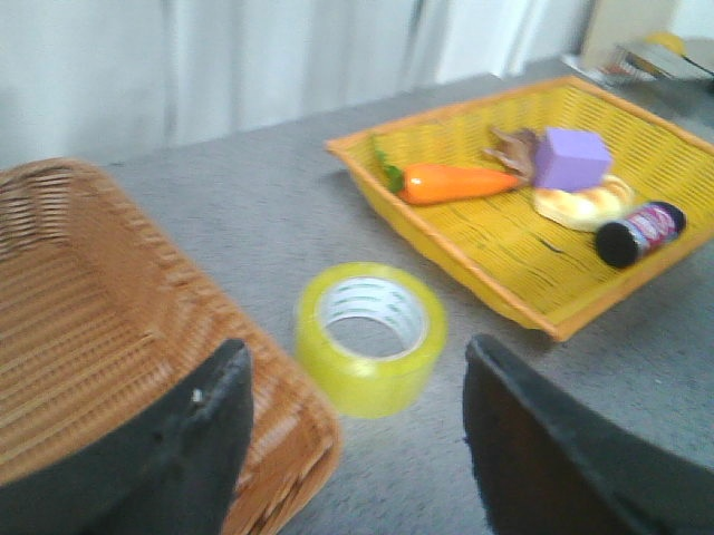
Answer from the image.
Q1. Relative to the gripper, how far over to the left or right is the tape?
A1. right: 1.5 centimetres

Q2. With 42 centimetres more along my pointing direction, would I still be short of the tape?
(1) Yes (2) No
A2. 2

